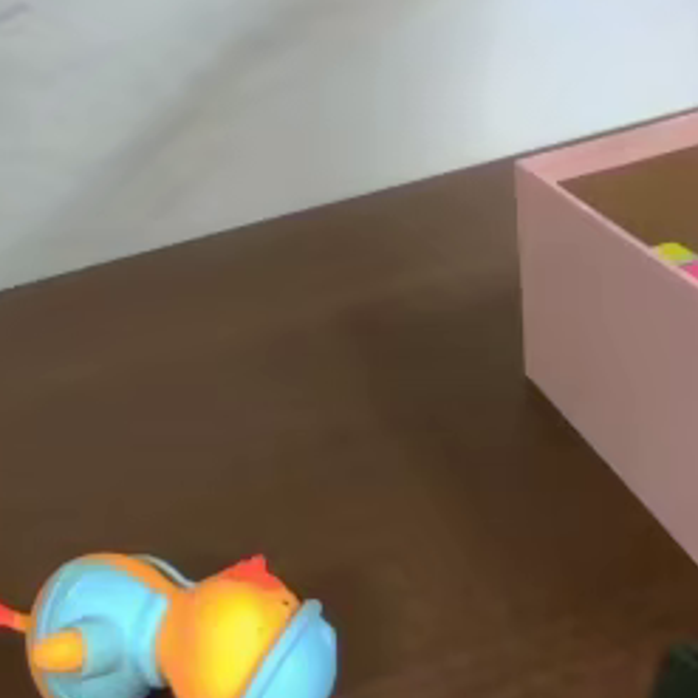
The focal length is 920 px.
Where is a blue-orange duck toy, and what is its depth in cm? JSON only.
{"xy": [134, 631], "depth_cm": 27.7}
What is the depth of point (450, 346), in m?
0.446
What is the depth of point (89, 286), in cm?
60.2
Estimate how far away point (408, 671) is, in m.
0.293
